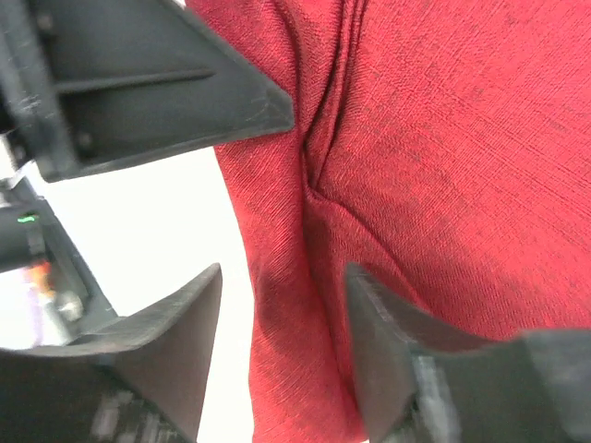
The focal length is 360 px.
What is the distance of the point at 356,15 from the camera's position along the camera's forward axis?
13.0 centimetres

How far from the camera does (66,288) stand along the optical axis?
1.217ft

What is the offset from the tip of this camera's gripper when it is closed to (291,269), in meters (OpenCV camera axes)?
(0.003, 0.000, 0.005)

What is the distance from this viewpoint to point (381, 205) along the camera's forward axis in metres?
0.14

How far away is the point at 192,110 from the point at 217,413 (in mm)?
224

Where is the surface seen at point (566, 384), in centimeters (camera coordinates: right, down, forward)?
(2.4, 1.4, 3.2)

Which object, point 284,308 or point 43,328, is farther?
point 43,328

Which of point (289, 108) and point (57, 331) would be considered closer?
point (289, 108)

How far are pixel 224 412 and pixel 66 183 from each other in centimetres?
24.3

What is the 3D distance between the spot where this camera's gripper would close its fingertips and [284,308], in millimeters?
19

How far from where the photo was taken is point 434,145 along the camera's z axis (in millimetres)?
127

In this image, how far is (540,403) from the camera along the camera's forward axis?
35mm

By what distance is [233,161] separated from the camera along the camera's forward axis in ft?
0.49

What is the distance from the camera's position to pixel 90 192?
0.30 metres

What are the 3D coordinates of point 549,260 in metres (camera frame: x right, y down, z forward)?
(0.080, 0.012, 0.114)

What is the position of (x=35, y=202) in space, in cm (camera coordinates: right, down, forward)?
(-26.8, -2.1, 36.6)

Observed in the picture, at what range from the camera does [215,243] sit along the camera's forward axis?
21.6cm

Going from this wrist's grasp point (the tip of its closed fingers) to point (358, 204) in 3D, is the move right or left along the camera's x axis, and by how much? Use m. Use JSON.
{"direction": "right", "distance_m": 0.031}

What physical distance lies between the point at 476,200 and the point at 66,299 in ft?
1.34

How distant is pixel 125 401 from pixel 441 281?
112 mm

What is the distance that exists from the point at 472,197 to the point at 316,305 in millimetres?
81

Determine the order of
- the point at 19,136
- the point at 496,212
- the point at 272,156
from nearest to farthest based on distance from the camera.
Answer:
the point at 19,136, the point at 496,212, the point at 272,156

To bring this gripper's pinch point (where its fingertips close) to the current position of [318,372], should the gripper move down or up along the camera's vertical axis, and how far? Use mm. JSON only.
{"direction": "down", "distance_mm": 48}

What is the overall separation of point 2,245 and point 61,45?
31.8cm

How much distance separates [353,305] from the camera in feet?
0.42

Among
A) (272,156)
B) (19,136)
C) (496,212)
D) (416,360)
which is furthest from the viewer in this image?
(272,156)
